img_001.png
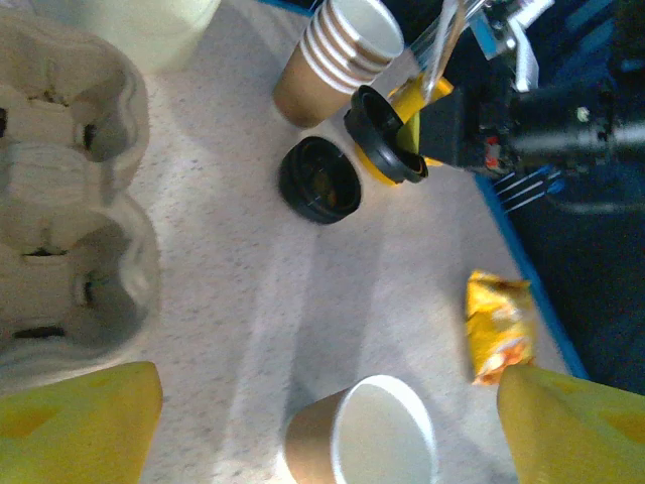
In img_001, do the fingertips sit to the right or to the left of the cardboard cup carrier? Right
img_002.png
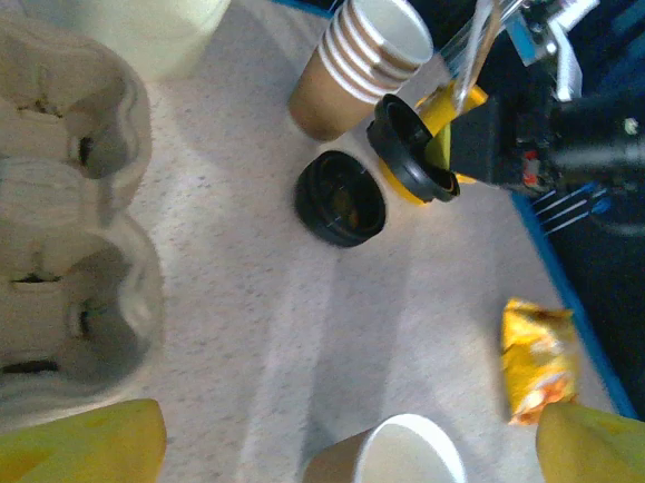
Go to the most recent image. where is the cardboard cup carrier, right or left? Left
